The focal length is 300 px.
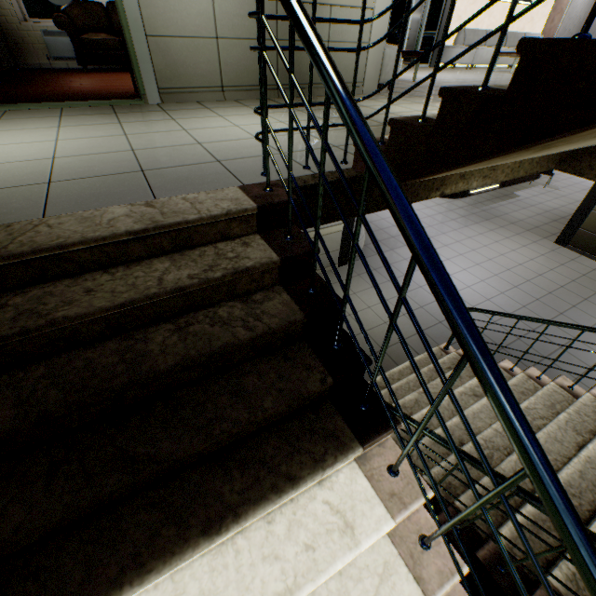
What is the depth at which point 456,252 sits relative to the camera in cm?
793

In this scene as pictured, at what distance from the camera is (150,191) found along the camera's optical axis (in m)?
1.68

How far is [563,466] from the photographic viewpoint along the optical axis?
2639 millimetres

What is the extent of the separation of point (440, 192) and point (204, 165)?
189 cm

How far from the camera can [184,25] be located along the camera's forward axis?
3445 millimetres

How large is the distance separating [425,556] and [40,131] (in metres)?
3.99

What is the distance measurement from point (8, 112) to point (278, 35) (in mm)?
3265

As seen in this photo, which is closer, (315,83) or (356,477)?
(356,477)

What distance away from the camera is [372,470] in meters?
1.43

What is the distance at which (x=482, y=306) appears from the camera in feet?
20.7

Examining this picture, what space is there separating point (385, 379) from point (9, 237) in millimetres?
1691

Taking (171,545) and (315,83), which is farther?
(315,83)

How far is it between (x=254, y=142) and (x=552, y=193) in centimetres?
1372

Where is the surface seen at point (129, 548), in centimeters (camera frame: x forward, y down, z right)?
(105, 88, -59)

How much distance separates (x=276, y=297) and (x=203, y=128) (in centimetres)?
217

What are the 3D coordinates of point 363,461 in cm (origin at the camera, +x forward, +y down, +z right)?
(146, 80, 32)

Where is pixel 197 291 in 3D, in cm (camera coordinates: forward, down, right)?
(142, -3, -48)

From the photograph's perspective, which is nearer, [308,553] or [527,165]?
[308,553]

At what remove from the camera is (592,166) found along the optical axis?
2.90m

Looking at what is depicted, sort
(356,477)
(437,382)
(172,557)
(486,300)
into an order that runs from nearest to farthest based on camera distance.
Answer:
(172,557) < (356,477) < (437,382) < (486,300)

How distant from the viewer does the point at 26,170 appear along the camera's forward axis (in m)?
1.86

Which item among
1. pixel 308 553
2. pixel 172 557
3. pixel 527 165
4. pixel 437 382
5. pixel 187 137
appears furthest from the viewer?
pixel 437 382

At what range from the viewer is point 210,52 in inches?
146
